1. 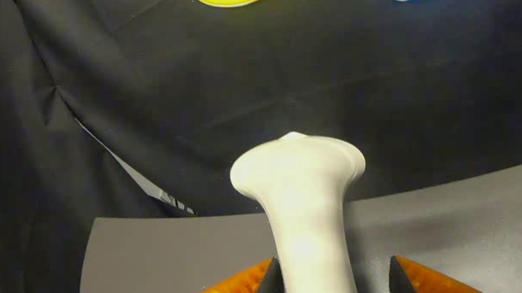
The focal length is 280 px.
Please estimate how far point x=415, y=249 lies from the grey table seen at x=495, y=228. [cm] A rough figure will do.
6
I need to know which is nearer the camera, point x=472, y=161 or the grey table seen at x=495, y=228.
grey table seen at x=495, y=228
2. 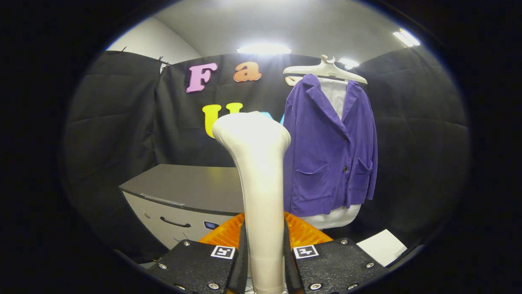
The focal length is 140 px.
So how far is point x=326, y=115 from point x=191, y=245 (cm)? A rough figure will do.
49
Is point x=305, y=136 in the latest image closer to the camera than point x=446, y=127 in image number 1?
Yes.
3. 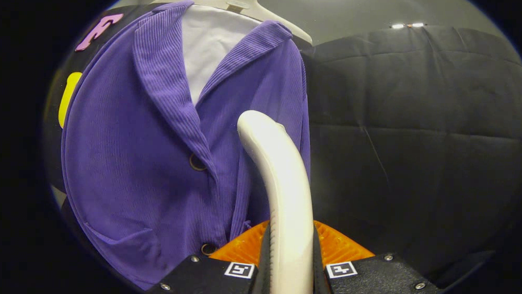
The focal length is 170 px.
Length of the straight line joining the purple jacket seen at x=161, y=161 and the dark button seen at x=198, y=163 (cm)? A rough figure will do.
4
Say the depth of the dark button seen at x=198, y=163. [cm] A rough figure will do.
17
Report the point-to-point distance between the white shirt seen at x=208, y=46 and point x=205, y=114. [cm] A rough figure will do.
11
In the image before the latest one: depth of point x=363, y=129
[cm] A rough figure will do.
42
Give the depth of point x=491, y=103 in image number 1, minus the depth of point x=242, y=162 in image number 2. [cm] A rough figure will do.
36
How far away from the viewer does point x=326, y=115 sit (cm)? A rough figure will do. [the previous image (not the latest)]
42
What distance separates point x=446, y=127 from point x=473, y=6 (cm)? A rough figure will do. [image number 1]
35
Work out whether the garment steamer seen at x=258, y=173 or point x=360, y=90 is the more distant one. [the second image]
point x=360, y=90
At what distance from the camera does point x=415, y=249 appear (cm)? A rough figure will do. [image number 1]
16
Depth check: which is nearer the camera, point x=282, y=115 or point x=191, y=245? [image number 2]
point x=191, y=245
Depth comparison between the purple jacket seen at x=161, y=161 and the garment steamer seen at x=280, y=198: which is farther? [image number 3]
purple jacket
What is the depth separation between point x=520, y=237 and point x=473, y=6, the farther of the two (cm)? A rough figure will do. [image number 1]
24
